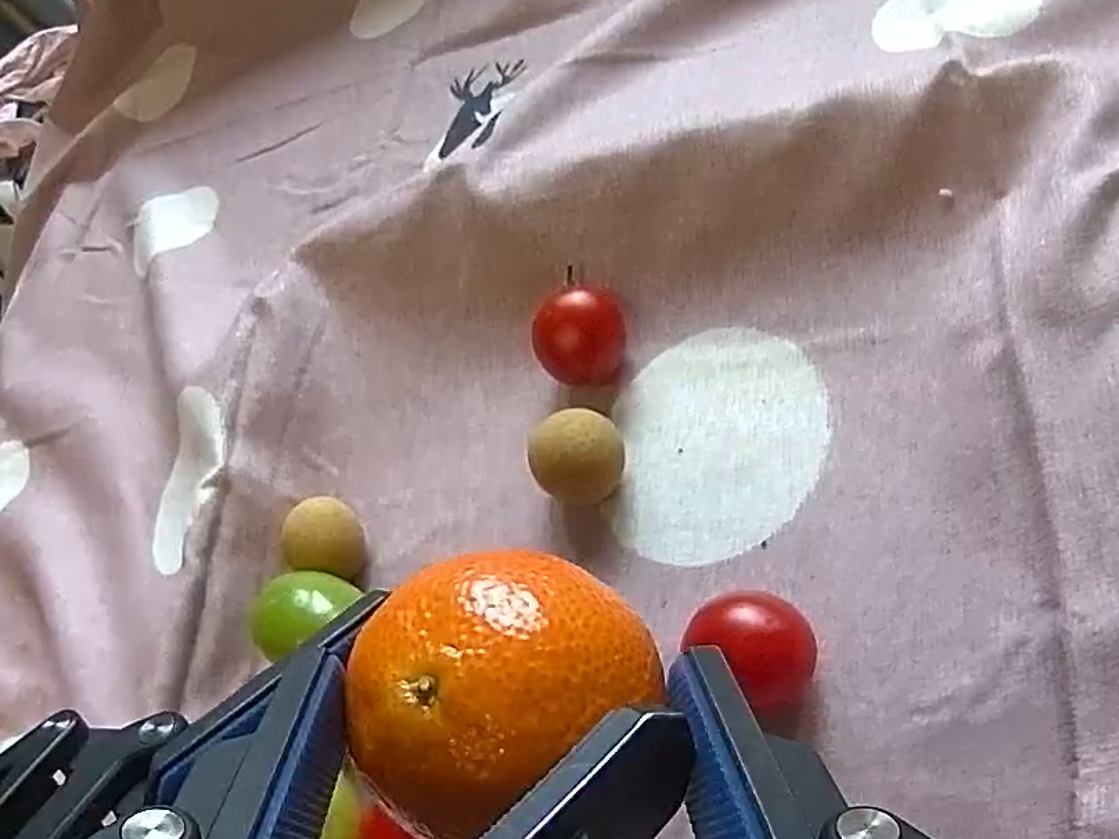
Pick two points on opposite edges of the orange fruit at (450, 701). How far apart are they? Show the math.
Real size ≈ 4.1 cm
Endpoints: (358, 770), (605, 587)
Size in pixels = sqrt((605 - 358)^2 + (770 - 587)^2) = 307 px
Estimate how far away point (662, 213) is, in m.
0.248
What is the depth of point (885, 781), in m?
0.161
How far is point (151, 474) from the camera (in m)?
0.331
